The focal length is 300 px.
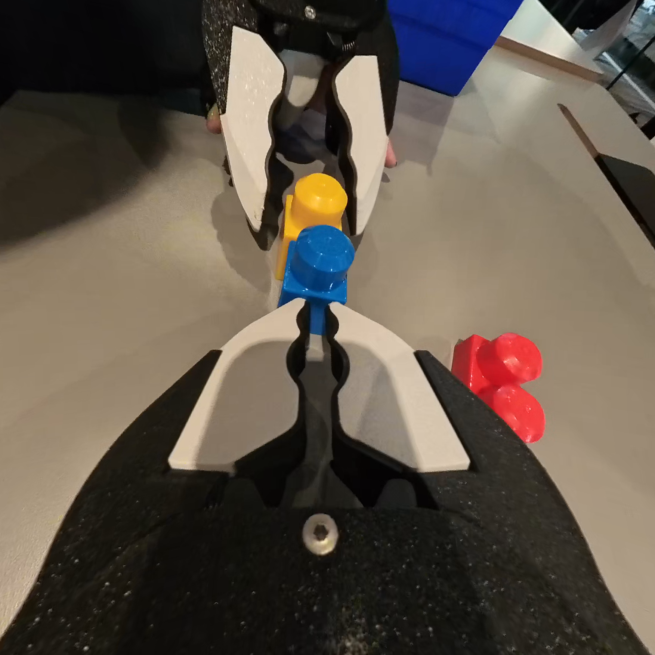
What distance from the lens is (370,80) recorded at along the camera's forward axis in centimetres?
16.5

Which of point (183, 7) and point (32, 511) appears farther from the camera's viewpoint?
point (183, 7)

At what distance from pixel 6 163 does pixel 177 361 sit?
0.528ft

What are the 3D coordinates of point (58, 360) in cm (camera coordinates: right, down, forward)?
(-12.1, 1.5, 13.2)

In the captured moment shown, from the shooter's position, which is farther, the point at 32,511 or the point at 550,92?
the point at 550,92

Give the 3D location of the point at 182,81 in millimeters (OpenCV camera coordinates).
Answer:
(-111, -188, 226)

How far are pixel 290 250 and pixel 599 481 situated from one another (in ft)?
0.726

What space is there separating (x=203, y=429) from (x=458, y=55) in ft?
1.497

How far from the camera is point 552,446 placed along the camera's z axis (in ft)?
0.600

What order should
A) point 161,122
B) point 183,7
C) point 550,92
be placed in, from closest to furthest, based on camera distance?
point 183,7 < point 161,122 < point 550,92

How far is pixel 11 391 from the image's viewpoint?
0.403 feet

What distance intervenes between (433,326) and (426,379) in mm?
125

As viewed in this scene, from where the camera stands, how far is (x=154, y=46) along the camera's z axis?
198mm

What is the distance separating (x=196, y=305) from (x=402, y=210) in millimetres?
180

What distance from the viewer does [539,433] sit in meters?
0.140

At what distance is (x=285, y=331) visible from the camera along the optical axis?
0.103 metres

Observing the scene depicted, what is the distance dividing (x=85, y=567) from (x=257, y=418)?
3.7cm

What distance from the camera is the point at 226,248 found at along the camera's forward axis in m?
0.185

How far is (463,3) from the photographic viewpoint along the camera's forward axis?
0.299m

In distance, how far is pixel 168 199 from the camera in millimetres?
190

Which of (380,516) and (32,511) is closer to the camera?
(380,516)

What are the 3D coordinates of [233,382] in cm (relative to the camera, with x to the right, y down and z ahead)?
(-2.6, 1.5, 8.2)

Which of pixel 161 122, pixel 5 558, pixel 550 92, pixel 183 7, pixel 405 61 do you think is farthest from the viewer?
pixel 550 92
